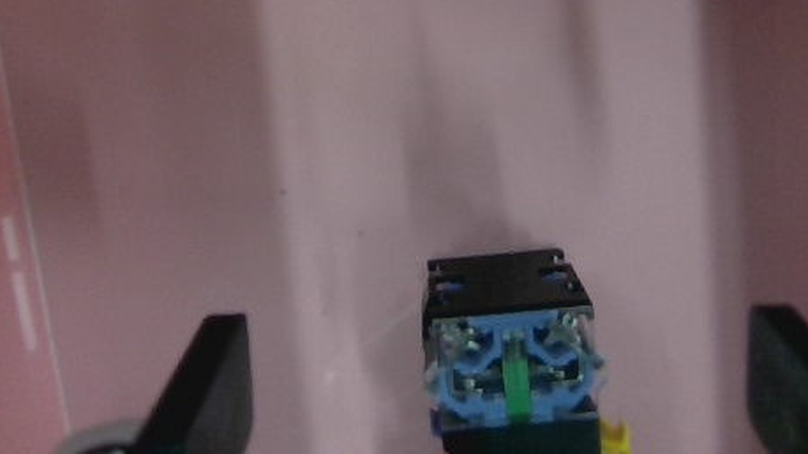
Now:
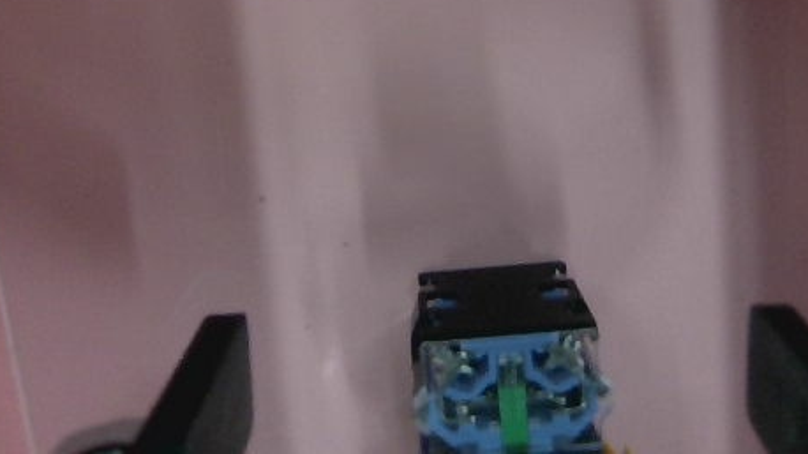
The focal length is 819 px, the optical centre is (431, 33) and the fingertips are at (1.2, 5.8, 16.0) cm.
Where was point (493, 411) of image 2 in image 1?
[498, 384]
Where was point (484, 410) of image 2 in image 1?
[489, 383]
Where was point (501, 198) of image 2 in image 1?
[504, 191]
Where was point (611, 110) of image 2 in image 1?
[604, 110]
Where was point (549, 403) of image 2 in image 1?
[549, 376]
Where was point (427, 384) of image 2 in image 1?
[438, 358]
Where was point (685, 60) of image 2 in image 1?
[673, 64]
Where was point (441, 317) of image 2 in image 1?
[450, 297]
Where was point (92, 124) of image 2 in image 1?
[127, 124]
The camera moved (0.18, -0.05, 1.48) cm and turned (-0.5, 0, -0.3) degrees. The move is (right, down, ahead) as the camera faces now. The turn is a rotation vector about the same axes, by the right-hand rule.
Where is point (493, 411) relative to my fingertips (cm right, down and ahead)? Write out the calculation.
Match in image 1: (498, 384)
Lens distortion: small
With the camera's turn undone = (498, 384) rotated by (0.5, 0, 0.3) degrees = (496, 376)
Parallax in y = 376 - 411 = -35 px
Pixels from centre = 376 - 33 = 343 px
Depth = (focal length * move down - pixels from centre * move ahead) / parallax = (819 * (-0.05) - 343 * 1.48) / (-35) = (-40.95 - 507.64) / (-35) = -548.59 / (-35) = 15.7 cm
Right of the camera = (x - centre x) * depth / focal length = (493 - 431) * 15.7 / 819 = 1.2 cm
Down from the camera = (y - centre y) * depth / focal length = (411 - 33) * 15.7 / 819 = 7.2 cm
Offset = (right, down, depth) - fingertips = (1.2, 7.2, 15.7) - (1.2, 5.8, 16.0) = (0.0, 1.4, -0.3) cm
If I closed now, would that point be between the fingertips? maybe
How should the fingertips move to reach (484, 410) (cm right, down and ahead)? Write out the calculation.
Match in image 1: (489, 383)
Lens distortion: small
With the camera's turn undone = (489, 383) rotated by (0.5, 0, 0.3) degrees = (487, 375)
Parallax in y = 375 - 410 = -35 px
Pixels from centre = 375 - 33 = 342 px
Depth = (focal length * move down - pixels from centre * move ahead) / parallax = (819 * (-0.05) - 342 * 1.48) / (-35) = (-40.95 - 506.16) / (-35) = -547.11 / (-35) = 15.6 cm
Right of the camera = (x - centre x) * depth / focal length = (484 - 431) * 15.6 / 819 = 1.0 cm
Down from the camera = (y - centre y) * depth / focal length = (410 - 33) * 15.6 / 819 = 7.2 cm
Offset = (right, down, depth) - fingertips = (1.0, 7.2, 15.6) - (1.2, 5.8, 16.0) = (-0.2, 1.4, -0.4) cm
If I closed now, would that point be between the fingertips? maybe
